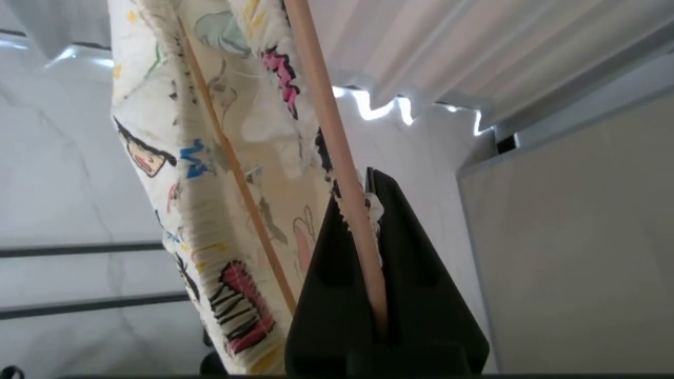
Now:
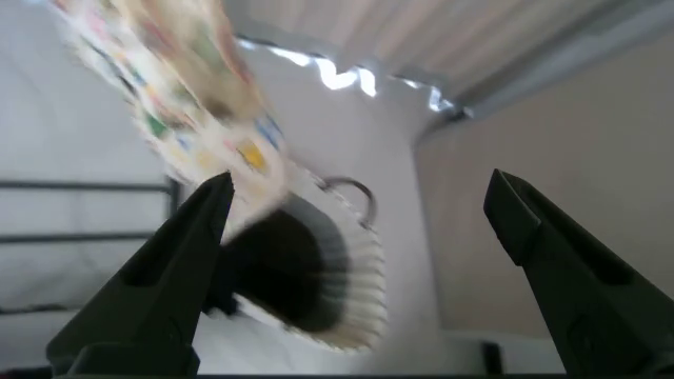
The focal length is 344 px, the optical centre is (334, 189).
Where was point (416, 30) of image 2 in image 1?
[461, 56]
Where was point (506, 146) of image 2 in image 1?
[570, 181]
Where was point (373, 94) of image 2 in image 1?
[410, 122]
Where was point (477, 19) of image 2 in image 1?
[528, 40]
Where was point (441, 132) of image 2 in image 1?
[488, 160]
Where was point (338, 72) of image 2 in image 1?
[375, 103]
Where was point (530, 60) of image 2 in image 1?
[590, 80]
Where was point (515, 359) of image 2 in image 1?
out of view
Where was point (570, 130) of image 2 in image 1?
[653, 164]
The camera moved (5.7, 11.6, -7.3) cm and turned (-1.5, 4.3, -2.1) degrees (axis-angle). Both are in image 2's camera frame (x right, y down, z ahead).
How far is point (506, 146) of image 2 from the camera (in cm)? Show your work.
Match in image 1: (570, 181)
Lens distortion: small
Without the rotation = (570, 181) rotated by (1.5, -4.3, 2.1) degrees = (534, 180)
Shift in y = 180 - 146 = 34 px
Pixels from centre = 180 - 189 = -9 px
Depth = (focal length * move down - pixels from centre * move ahead) / shift = (344 * 11.6 - (-9) * (-7.3)) / 34 = (3990.4 - 65.7) / 34 = 3924.7 / 34 = 115.4 cm
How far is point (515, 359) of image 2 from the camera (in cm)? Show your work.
Match in image 1: out of view, so can't triangulate
Depth ≈ 126.3 cm
